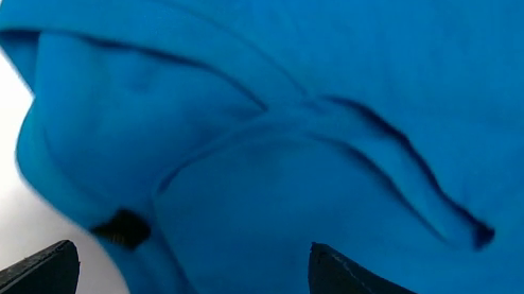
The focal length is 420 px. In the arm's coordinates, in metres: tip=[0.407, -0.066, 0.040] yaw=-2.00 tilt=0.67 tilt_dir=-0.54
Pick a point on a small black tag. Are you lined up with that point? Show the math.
Small black tag: at (125, 230)
Spot straight below the gripper: (189, 236)
Gap right in the image ≈ -0.025 m
Gap up in the image ≈ 0.004 m
Image right, in the arm's axes = (cos(yaw), sin(yaw)) = (cos(-2.00), sin(-2.00)) = (-0.416, -0.909)
Image up, in the arm's axes = (-sin(yaw), cos(yaw)) = (0.909, -0.416)
Move = gap right · image right + gap up · image up = -0.025 · (-0.416, -0.909) + 0.004 · (0.909, -0.416) = (0.014, 0.021) m
Goal = tip + move = (0.407, -0.066) + (0.014, 0.021) = (0.421, -0.045) m
Length of the move = √(0.014² + 0.021²) = 0.025 m
Lined up (within 0.02 m)? 0.025 ≥ 0.02, so no
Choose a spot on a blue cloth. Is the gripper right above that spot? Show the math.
Blue cloth: at (269, 101)
Spot straight below the gripper: (189, 236)
Gap right in the image ≈ 0.030 m
Gap up in the image ≈ 0.054 m
Image right, in the arm's axes = (cos(yaw), sin(yaw)) = (cos(-2.00), sin(-2.00)) = (-0.416, -0.909)
Image up, in the arm's axes = (-sin(yaw), cos(yaw)) = (0.909, -0.416)
Move = gap right · image right + gap up · image up = 0.030 · (-0.416, -0.909) + 0.054 · (0.909, -0.416) = (0.037, -0.050) m
Goal = tip + move = (0.407, -0.066) + (0.037, -0.050) = (0.444, -0.116) m
Length of the move = √(0.037² + (-0.050)²) = 0.062 m
Lined up (within 0.02 m)? 0.062 ≥ 0.02, so no
